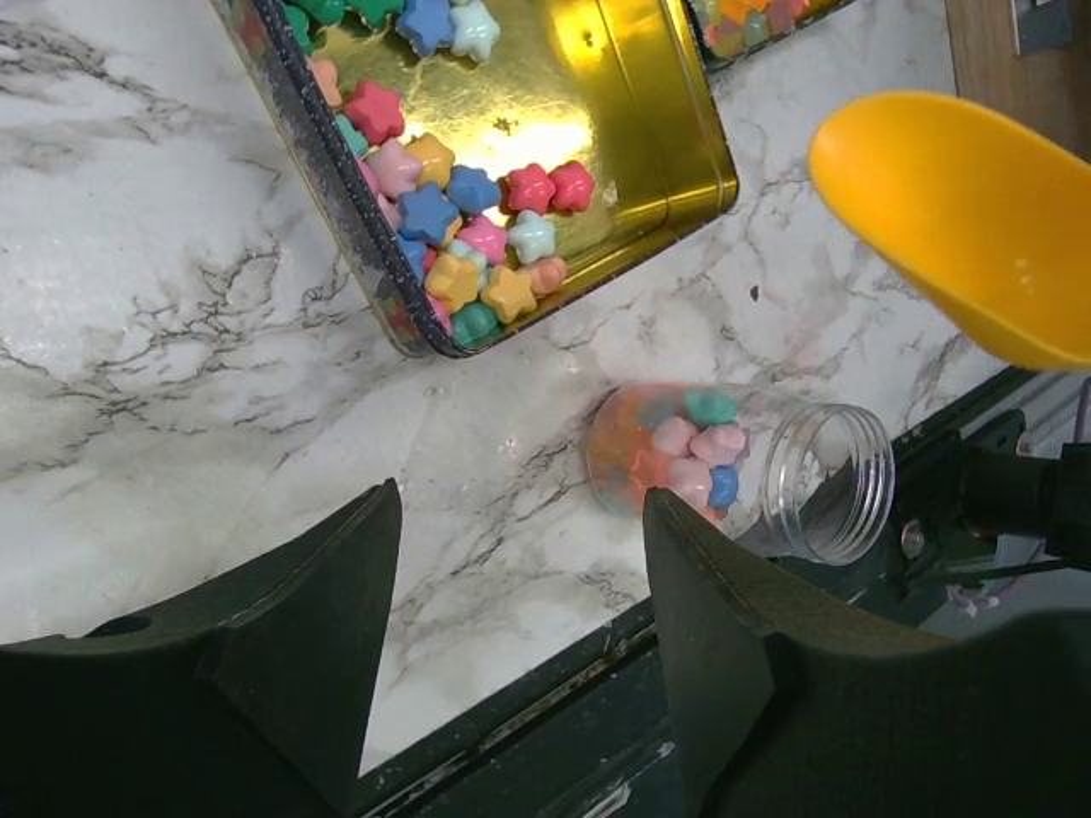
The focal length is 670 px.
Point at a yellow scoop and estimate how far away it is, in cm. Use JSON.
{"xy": [972, 203], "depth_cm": 21.0}
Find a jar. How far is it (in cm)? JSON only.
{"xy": [778, 467], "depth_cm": 24.2}
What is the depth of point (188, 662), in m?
0.06
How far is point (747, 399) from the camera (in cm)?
28.4
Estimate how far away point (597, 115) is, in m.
0.33
